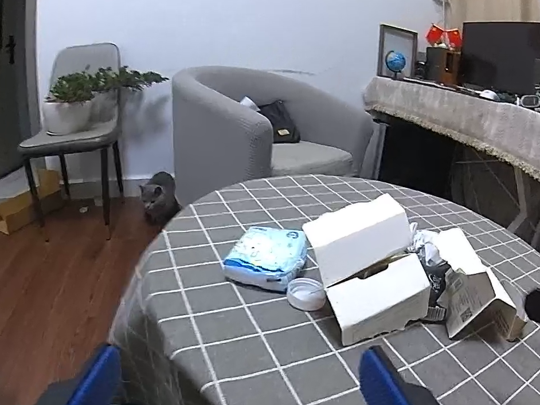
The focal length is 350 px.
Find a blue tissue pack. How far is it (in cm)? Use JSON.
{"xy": [267, 258], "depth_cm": 29.6}
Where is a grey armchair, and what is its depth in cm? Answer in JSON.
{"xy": [222, 141], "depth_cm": 104.3}
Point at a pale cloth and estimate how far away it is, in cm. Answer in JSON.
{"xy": [468, 118], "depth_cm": 97.3}
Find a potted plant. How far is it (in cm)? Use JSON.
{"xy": [82, 97], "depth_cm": 118.2}
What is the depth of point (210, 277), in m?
0.29
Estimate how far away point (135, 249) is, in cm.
133.1
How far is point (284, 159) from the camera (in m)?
1.18
